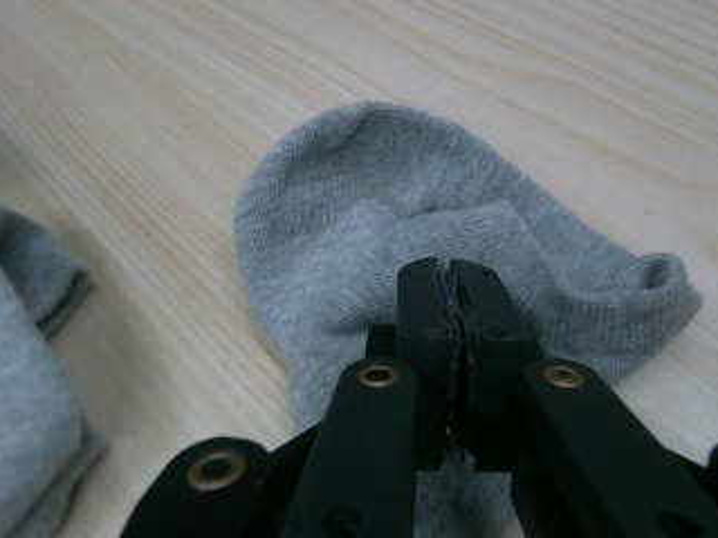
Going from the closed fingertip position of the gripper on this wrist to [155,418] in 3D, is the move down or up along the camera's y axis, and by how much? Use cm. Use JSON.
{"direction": "down", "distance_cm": 2.7}

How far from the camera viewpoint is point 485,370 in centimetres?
7.0

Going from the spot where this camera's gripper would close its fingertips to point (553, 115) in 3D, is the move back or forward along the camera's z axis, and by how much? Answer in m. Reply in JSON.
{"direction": "forward", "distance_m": 0.030}

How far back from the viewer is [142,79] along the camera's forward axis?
17.1cm

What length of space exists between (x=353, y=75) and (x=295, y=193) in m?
0.073

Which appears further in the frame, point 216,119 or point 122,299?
point 216,119

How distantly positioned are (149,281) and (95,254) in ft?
0.065

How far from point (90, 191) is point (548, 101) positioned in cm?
14.1

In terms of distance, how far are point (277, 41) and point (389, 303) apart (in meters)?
0.121

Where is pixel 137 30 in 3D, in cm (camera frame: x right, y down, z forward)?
(-8.0, -8.7, 18.3)

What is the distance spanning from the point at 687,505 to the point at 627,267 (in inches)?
2.39

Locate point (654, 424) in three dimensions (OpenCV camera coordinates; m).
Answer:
(0.065, 0.034, 0.101)

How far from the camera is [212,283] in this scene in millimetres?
132

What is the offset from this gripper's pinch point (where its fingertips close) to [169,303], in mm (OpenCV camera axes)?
(-68, 1, 20)

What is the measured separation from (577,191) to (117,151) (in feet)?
0.456

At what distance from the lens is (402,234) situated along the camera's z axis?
0.099 meters

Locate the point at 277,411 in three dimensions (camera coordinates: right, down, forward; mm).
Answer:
(-19, 33, 115)

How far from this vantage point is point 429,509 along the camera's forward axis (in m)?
0.079

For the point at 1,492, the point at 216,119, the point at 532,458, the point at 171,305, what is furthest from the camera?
the point at 216,119

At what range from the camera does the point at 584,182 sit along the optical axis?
0.130 metres

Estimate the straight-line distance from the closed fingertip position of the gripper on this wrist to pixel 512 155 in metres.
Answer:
0.055

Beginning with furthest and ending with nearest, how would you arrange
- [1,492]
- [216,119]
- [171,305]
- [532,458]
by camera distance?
[216,119]
[171,305]
[1,492]
[532,458]

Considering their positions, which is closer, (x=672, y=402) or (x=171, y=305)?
(x=672, y=402)

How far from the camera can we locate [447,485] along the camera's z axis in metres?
0.080

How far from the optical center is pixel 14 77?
0.180m

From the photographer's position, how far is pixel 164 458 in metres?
0.114

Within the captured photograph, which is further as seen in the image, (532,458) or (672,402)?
(672,402)
